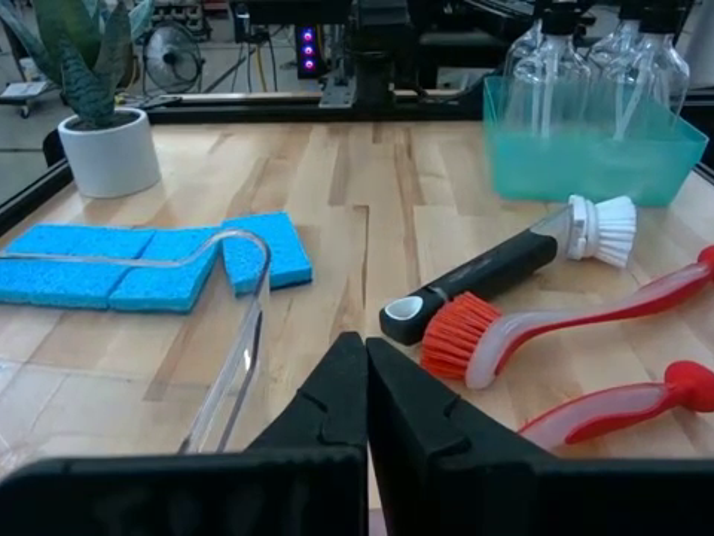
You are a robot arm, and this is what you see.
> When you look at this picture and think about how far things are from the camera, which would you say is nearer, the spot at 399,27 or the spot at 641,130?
The spot at 641,130.
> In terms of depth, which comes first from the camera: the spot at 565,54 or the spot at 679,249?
The spot at 679,249.
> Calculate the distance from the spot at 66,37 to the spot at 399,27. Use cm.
42.3 centimetres.
